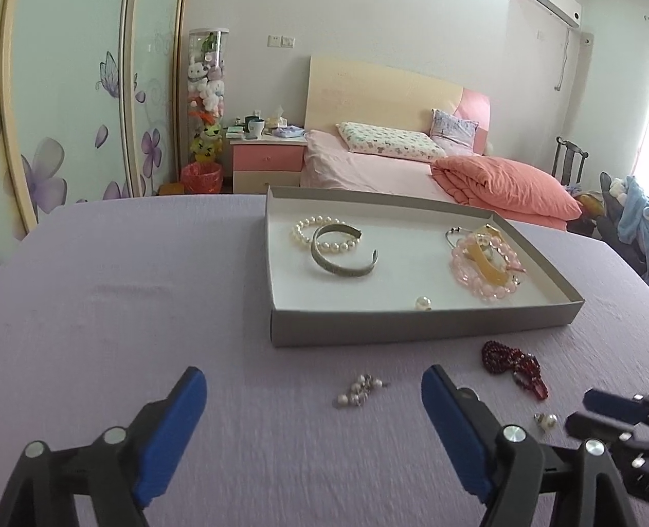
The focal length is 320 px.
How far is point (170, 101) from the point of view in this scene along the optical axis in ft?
5.526

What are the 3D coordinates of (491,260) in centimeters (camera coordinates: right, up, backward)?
(18.4, 0.6, -31.3)

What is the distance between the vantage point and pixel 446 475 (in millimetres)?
144

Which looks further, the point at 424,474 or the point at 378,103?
the point at 378,103

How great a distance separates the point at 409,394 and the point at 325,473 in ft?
0.261

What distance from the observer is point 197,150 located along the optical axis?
1.864 meters

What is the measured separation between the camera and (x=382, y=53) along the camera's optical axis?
1.883 meters

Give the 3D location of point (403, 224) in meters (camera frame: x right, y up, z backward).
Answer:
(0.101, 0.050, -0.391)

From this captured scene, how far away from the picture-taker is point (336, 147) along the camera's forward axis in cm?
181.4

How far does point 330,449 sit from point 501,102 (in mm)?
2983

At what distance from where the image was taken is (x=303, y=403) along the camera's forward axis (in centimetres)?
17.8

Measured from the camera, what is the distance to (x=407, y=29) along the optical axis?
178.7 cm

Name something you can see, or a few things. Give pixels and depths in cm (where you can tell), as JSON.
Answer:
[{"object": "dark red bead necklace", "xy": [517, 368]}, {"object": "white pearl bracelet", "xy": [301, 229]}, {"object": "lilac tablecloth", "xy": [111, 314], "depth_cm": 20.8}, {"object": "silver cuff bangle", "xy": [342, 257]}, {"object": "grey tray", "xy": [419, 322], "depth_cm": 21.5}, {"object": "pink bead bracelet", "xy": [484, 283]}]

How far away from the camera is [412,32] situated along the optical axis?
1.802 meters

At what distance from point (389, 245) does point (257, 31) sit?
2.087m

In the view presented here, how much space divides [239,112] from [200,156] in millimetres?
417

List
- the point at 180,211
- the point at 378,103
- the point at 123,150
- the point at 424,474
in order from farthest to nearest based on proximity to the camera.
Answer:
the point at 378,103 > the point at 123,150 > the point at 180,211 > the point at 424,474

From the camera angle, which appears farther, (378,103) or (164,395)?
(378,103)
